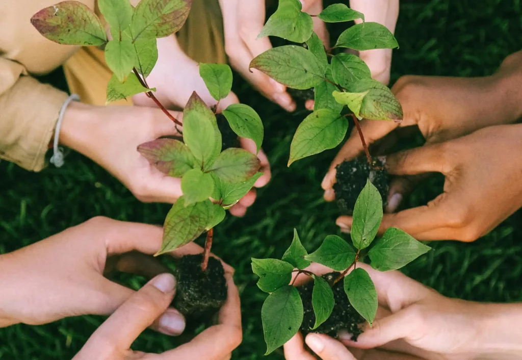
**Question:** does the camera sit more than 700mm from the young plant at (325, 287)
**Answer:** no

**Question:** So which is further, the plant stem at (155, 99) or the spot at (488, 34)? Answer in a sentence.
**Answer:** In this photo, of the plant stem at (155, 99) and the spot at (488, 34), the more distant one is the spot at (488, 34).

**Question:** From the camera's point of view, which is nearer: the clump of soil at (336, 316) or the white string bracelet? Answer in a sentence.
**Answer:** In this photo, of the clump of soil at (336, 316) and the white string bracelet, the one closer to the camera is the clump of soil.

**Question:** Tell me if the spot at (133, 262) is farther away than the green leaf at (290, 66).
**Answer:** yes

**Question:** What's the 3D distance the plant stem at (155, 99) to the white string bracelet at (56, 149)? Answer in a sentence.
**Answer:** The distance of the plant stem at (155, 99) from the white string bracelet at (56, 149) is about 192mm.

